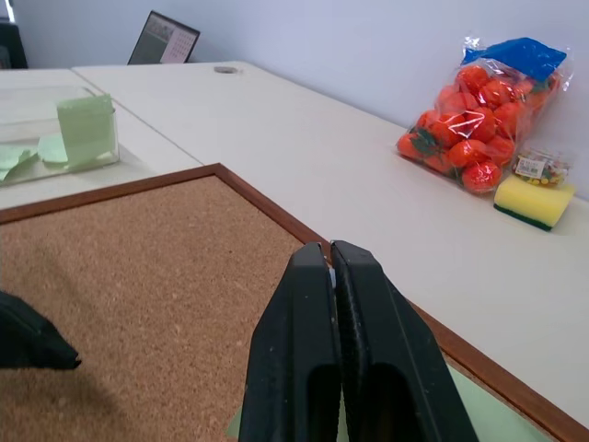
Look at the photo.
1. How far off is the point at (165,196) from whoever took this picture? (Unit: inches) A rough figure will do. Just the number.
12
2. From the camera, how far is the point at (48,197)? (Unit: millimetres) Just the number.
309
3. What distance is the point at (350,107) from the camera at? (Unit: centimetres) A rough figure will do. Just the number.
69
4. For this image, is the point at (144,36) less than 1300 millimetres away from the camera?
Yes
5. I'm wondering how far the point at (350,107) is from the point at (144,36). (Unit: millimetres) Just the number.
699
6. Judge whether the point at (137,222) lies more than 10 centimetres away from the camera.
Yes
